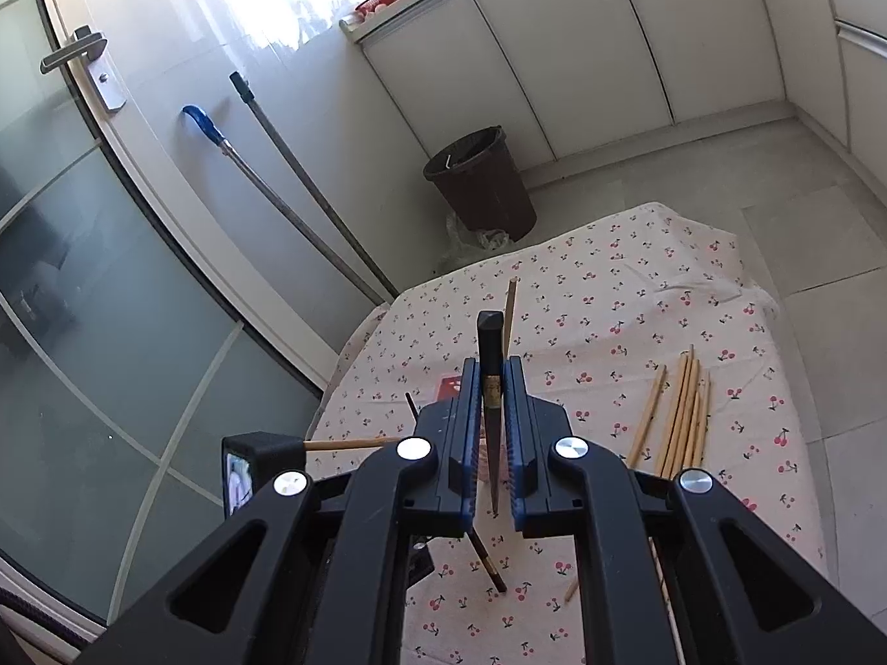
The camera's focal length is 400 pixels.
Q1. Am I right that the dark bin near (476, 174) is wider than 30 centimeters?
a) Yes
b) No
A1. b) No

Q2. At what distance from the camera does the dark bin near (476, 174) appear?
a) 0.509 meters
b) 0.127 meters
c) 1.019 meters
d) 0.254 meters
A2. c) 1.019 meters

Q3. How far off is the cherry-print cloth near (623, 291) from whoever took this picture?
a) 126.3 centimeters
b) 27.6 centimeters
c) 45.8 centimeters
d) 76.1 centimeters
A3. c) 45.8 centimeters

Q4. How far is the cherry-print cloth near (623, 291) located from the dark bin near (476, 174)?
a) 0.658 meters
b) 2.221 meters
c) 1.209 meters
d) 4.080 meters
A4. a) 0.658 meters

